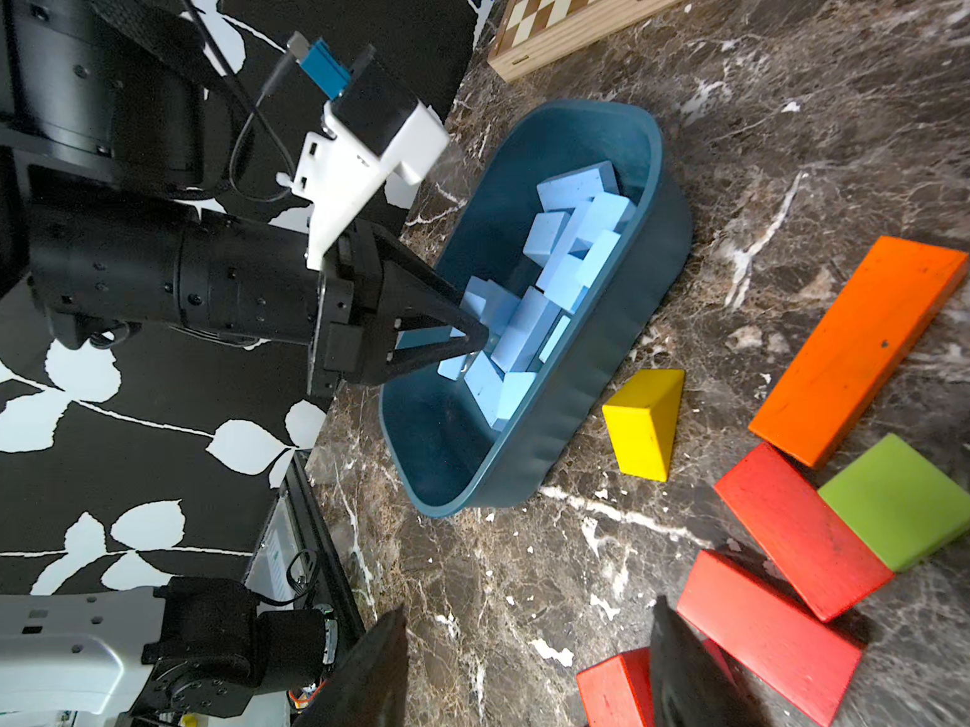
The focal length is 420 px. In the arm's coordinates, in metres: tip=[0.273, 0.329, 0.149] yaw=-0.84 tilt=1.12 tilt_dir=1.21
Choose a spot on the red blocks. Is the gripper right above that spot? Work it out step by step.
Red blocks: pixel (772, 633)
Going straight down, the gripper lands at: (726, 621)
Offset right in the picture ≈ 0.017 m
Offset up in the picture ≈ -0.004 m
Picture right, in the arm's axes = (cos(yaw), sin(yaw)) = (cos(-0.84), sin(-0.84)) = (0.667, -0.745)
Picture up, in the arm's axes = (-sin(yaw), cos(yaw)) = (0.745, 0.667)
Move = offset right * picture right + offset up * picture up = 0.017 * (0.667, -0.745) + (-0.004) * (0.745, 0.667) = (0.008, -0.015) m
New position = tip + move = (0.273, 0.329) + (0.008, -0.015) = (0.281, 0.314) m
Distance to move = sqrt(0.008^2 + (-0.015)^2) = 0.017 m
Lined up (within 0.02 m)? 0.017 < 0.02, so yes
